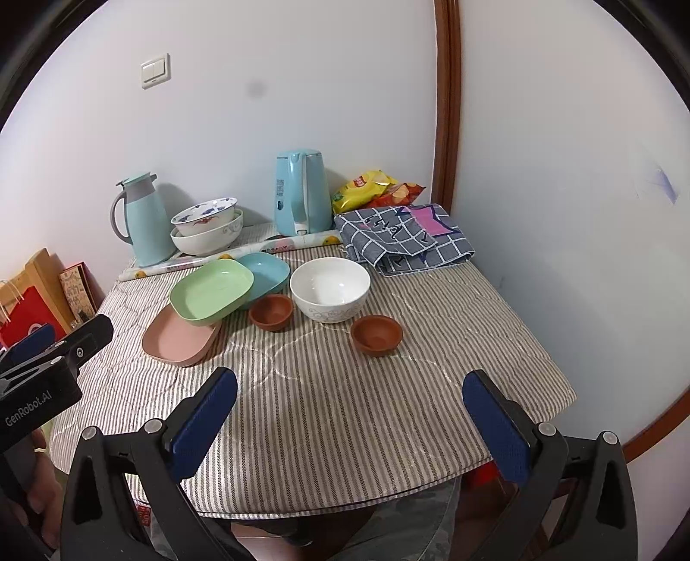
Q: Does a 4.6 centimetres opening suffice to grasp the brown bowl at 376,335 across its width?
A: no
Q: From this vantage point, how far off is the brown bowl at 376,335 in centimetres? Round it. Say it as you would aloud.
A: thirty-eight centimetres
